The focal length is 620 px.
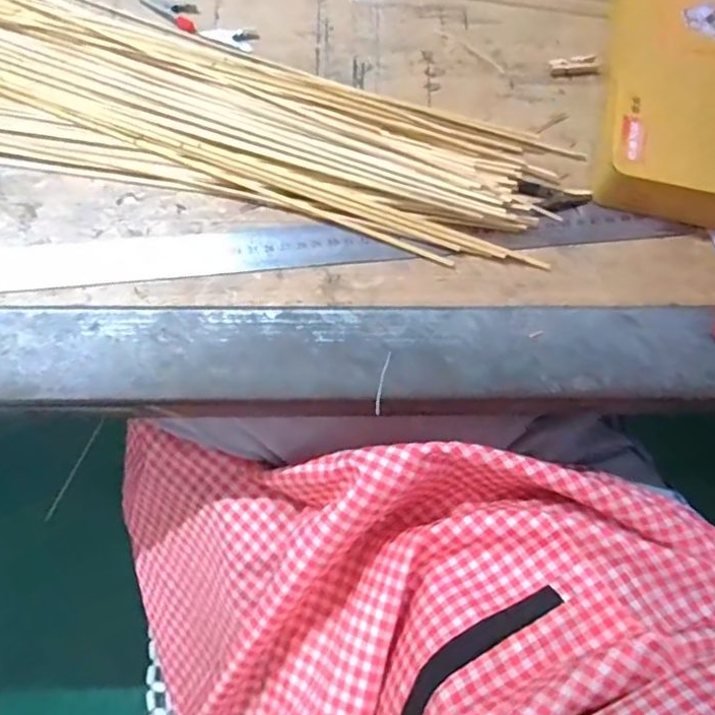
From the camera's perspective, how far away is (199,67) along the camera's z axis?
1.329ft

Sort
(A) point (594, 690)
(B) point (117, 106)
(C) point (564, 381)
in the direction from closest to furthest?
(A) point (594, 690) → (C) point (564, 381) → (B) point (117, 106)

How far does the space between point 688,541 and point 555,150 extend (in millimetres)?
257

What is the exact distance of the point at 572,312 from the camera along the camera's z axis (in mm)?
368

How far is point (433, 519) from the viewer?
0.438 m

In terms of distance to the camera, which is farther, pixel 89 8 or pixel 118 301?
pixel 89 8

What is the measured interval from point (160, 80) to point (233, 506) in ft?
0.970

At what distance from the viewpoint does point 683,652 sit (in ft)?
0.999

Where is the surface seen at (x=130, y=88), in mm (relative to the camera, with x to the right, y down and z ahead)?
(-150, -180, 401)

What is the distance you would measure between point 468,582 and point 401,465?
0.270 ft

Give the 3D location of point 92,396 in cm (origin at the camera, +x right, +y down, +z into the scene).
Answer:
(-14.7, 1.9, 35.7)

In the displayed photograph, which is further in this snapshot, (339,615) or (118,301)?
(339,615)

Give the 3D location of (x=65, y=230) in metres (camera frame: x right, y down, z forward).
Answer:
(-0.182, -0.082, 0.389)

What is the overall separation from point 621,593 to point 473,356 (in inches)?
6.31

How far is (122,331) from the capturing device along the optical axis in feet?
1.205

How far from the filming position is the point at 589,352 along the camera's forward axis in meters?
0.365

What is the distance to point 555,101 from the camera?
416 millimetres

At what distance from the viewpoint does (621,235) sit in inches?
15.33

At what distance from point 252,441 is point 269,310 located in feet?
0.332

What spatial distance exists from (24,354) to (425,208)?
0.819ft

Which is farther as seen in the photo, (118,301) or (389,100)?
(389,100)

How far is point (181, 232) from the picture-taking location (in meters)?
0.390

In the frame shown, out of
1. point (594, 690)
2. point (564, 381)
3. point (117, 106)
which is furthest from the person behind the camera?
point (117, 106)
